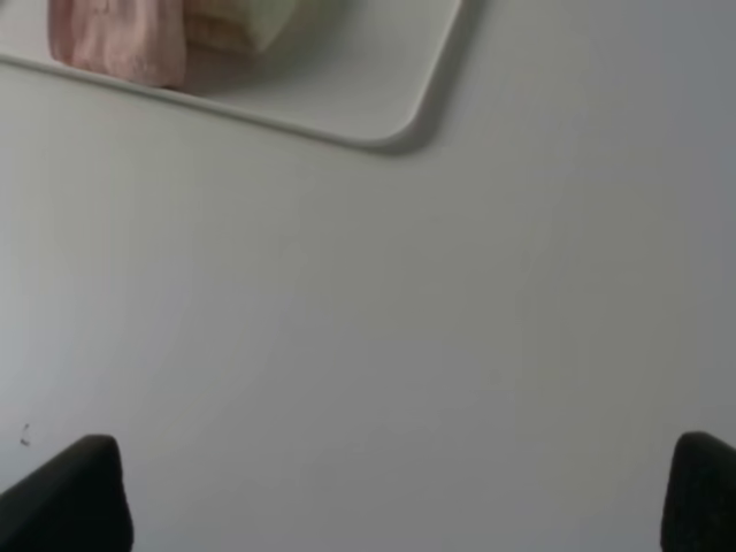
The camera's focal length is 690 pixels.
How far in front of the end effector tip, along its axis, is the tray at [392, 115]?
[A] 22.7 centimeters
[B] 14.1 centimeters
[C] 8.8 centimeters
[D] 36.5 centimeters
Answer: D
